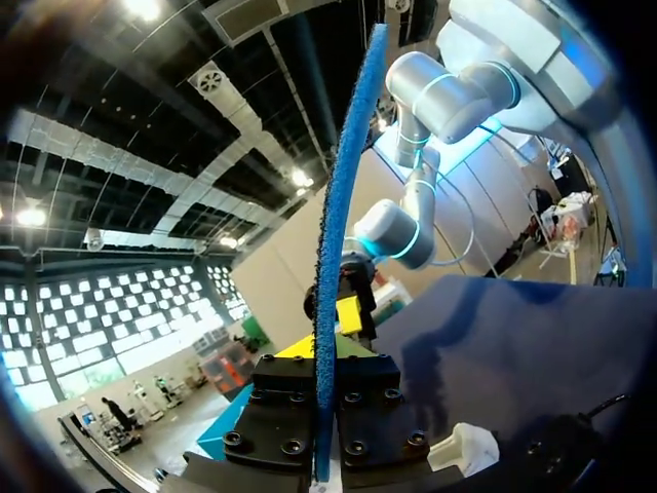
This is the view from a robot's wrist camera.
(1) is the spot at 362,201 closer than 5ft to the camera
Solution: no
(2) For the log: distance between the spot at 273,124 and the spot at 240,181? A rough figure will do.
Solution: 8ft
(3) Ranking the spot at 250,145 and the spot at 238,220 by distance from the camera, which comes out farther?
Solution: the spot at 238,220
